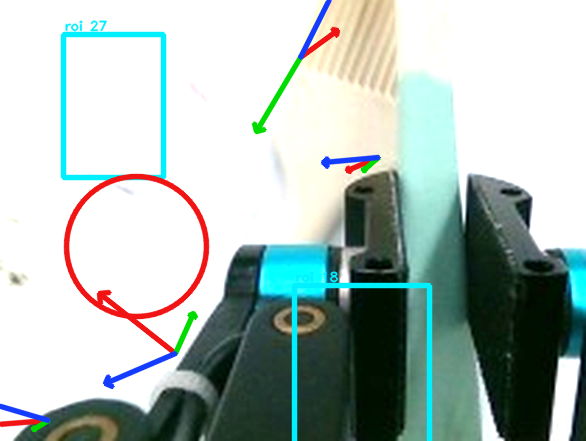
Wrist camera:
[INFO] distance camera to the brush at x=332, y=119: 133 millimetres
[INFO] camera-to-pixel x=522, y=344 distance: 71 millimetres
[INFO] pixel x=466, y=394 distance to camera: 91 millimetres
